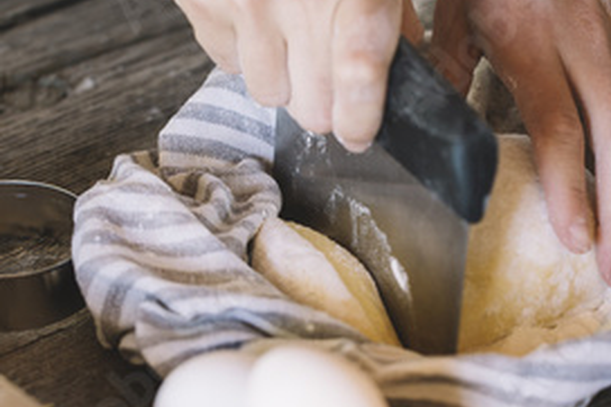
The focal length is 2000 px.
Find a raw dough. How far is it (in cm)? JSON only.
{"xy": [495, 268], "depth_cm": 73.0}
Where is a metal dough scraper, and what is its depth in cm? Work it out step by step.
Position in the image: (400, 196)
Opposite edges: (400, 39), (430, 354)
Size in pixels = sqrt((430 - 400)^2 + (354 - 39)^2) = 316 px
True size: about 11.2 cm
Distance from the camera = focal length * true size / size in pixels = 2000 * 11.2 / 316 = 70.9 cm
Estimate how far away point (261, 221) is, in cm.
73.2
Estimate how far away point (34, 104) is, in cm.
86.6
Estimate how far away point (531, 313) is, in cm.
72.4
